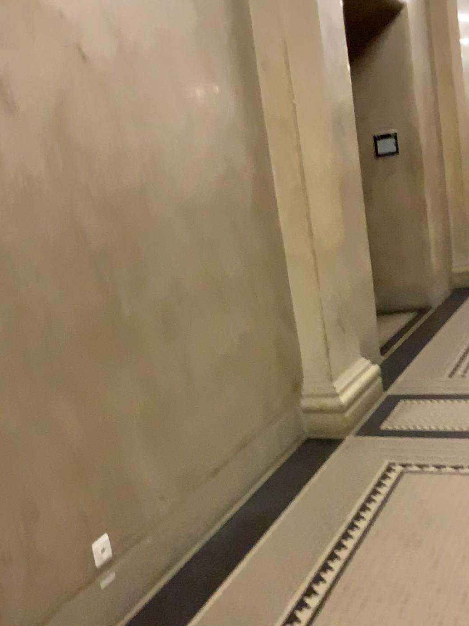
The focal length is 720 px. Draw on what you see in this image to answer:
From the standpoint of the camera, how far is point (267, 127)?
12.4 feet

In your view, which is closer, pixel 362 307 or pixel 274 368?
pixel 274 368

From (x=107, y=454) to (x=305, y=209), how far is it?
1905 millimetres

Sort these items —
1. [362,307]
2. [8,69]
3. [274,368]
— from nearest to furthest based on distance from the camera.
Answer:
[8,69] < [274,368] < [362,307]

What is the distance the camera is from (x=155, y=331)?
2.84 m

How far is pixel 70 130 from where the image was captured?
247cm

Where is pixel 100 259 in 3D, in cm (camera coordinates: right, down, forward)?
(-47, -19, 257)

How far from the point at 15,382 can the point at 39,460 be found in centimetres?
26

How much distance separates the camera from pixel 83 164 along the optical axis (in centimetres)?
252

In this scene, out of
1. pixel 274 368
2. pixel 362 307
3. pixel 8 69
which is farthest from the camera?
pixel 362 307

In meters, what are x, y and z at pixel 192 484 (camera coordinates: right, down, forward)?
(-0.18, 0.72, 3.03)

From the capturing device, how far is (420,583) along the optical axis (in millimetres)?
2409

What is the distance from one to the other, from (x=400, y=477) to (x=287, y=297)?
1.15 m

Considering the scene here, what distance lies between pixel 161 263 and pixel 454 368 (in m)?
2.62

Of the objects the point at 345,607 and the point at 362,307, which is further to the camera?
the point at 362,307

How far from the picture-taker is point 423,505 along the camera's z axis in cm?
297

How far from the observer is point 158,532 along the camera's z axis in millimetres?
2794

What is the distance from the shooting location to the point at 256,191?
3.73 metres

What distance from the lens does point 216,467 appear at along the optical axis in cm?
321

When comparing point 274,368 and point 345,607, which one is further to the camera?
point 274,368

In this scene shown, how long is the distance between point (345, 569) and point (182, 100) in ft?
6.63

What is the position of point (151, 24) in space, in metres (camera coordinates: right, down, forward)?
(-0.33, -1.15, 2.94)

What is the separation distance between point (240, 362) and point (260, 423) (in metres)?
0.37
